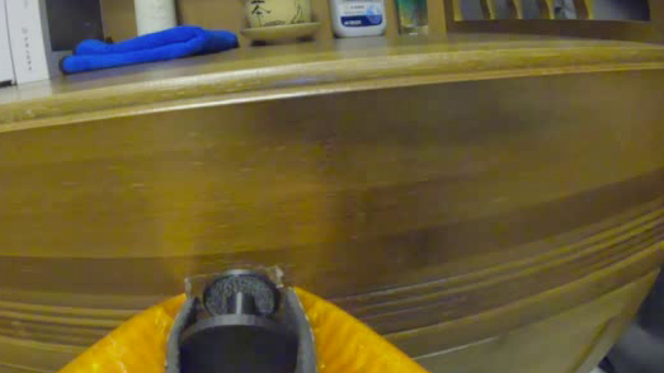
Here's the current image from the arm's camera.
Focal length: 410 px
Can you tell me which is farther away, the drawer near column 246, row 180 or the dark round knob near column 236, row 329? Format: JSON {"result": "drawer"}
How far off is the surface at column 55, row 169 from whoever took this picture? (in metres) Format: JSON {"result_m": 0.118}
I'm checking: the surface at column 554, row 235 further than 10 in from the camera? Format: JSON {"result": false}
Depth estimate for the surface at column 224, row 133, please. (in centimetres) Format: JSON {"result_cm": 12.5}
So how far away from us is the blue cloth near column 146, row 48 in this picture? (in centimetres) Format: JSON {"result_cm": 29.8}
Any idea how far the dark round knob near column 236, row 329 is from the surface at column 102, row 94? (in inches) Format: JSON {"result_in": 3.8}
